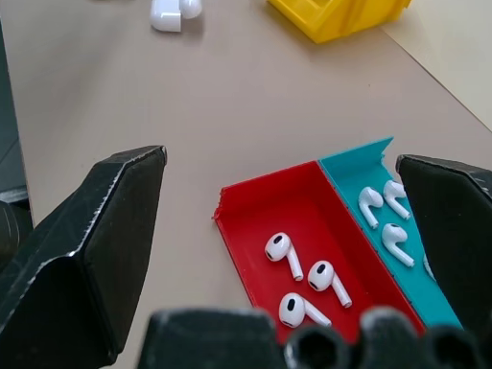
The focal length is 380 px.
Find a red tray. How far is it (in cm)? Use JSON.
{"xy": [294, 200], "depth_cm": 27.0}
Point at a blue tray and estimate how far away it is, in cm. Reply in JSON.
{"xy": [352, 170], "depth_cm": 29.5}
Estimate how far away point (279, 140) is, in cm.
30.9
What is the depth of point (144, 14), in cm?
39.6
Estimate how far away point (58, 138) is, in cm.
27.7
